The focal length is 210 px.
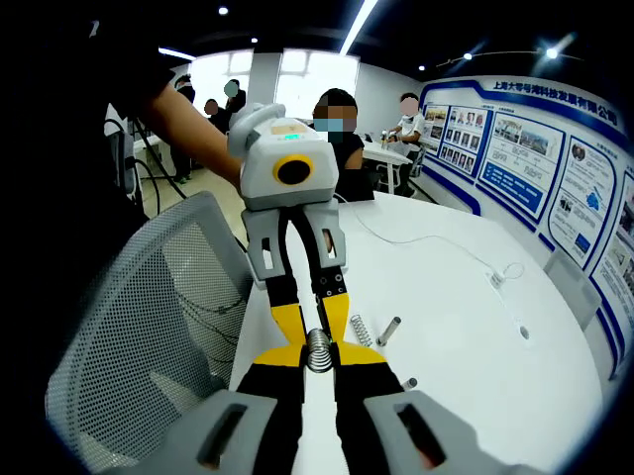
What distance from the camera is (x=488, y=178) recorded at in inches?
76.90

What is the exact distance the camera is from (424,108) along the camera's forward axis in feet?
11.14

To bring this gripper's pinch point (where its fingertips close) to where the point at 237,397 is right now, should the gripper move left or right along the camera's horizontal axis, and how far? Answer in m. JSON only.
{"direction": "left", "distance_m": 0.031}

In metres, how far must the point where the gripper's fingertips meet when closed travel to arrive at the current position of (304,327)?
0.03

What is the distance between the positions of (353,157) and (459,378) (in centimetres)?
93.3

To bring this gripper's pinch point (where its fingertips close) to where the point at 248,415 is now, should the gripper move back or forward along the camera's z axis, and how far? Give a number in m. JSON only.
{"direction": "back", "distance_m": 0.082}

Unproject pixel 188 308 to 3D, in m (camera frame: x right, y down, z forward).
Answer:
(-0.180, 0.086, 0.234)

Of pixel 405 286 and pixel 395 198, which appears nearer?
pixel 405 286

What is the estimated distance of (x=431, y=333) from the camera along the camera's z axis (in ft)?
0.95

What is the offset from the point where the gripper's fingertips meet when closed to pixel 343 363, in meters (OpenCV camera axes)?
(0.006, -0.009, -0.044)

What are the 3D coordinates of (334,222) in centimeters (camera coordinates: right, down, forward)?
(1.2, -1.9, 17.6)

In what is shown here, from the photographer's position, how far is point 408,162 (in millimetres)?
1992

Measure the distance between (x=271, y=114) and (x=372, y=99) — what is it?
4.82m

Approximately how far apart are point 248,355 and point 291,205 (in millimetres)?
196

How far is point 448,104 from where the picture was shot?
8.453 ft

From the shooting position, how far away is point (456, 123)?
2.46 m

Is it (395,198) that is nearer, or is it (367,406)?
(367,406)

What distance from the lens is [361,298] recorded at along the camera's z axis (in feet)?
1.12

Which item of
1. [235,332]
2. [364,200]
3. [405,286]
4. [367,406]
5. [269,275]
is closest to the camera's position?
[367,406]

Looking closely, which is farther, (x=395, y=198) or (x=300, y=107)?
(x=300, y=107)

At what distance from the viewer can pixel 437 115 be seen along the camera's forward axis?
2.96 meters

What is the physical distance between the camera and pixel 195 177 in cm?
288.7

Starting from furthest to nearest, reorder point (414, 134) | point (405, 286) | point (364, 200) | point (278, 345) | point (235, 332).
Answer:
point (414, 134) > point (364, 200) > point (405, 286) > point (235, 332) > point (278, 345)

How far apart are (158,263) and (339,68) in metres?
4.92

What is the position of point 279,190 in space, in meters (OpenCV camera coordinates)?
(-0.031, -0.041, 0.152)

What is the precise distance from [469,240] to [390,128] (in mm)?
4424

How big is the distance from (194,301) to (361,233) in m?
0.41
